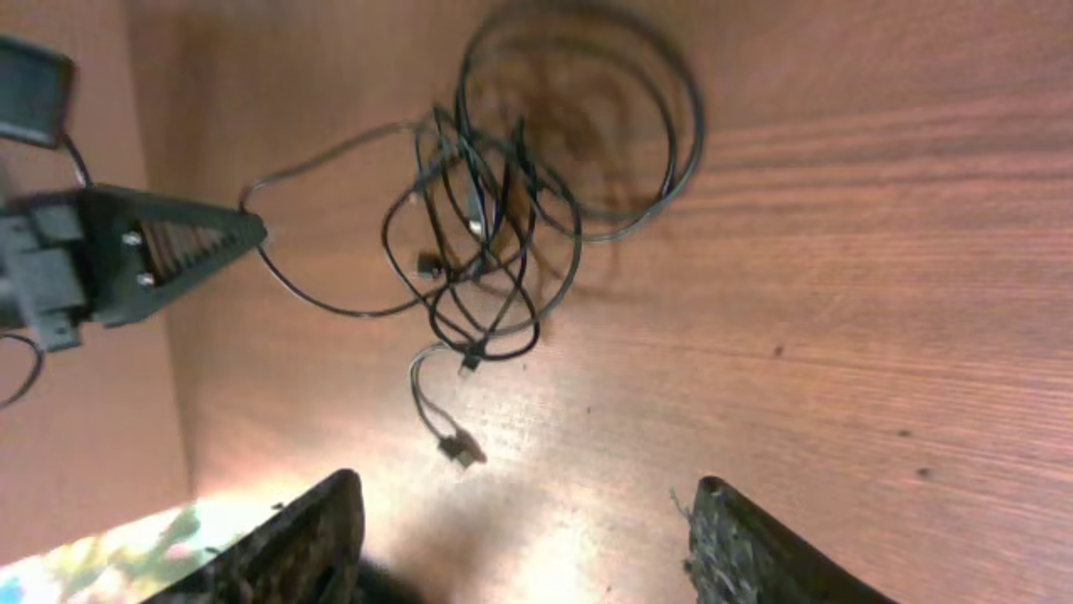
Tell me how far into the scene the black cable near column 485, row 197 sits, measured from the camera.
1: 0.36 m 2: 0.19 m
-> 1
